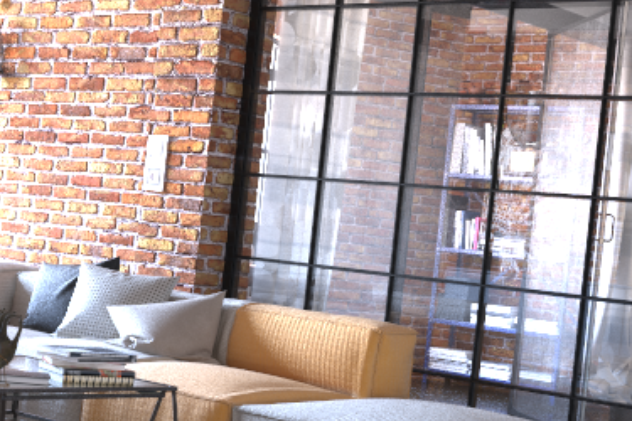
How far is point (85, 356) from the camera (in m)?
4.754
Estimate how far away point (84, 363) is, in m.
4.769
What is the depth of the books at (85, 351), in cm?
476.1
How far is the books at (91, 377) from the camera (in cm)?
475.9
